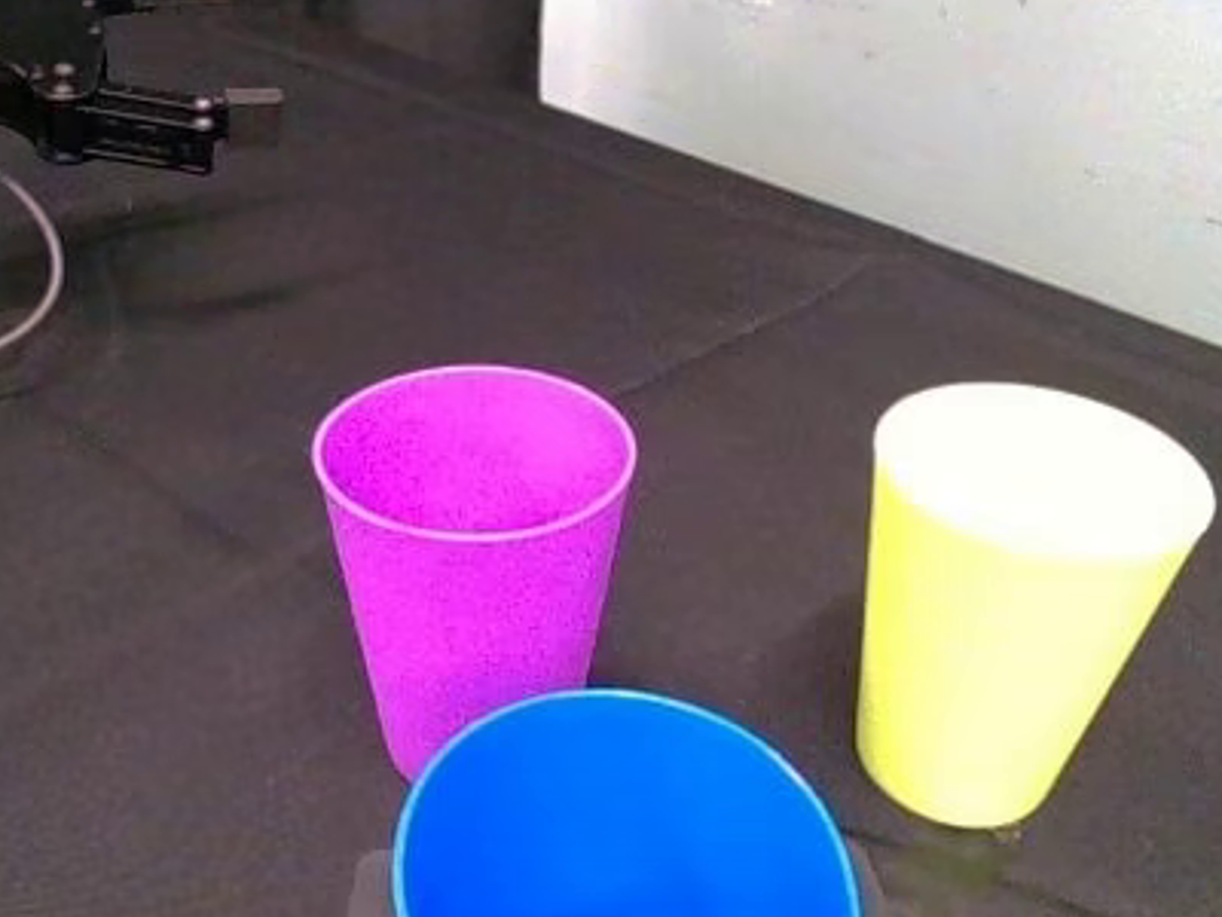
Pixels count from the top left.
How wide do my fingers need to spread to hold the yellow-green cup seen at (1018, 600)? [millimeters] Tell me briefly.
Width-wise, the yellow-green cup seen at (1018, 600) comes in at 56mm.
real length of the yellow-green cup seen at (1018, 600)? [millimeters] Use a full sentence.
The overall length of the yellow-green cup seen at (1018, 600) works out to 94mm.
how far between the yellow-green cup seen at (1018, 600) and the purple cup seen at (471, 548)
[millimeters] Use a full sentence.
Going straight from the yellow-green cup seen at (1018, 600) to the purple cup seen at (471, 548) covers 99mm.
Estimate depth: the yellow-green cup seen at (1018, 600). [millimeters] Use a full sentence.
In this image, the depth of the yellow-green cup seen at (1018, 600) is roughly 218mm.
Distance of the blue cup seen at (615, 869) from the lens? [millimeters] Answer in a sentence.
The camera's distance to the blue cup seen at (615, 869) comes out to 182mm.
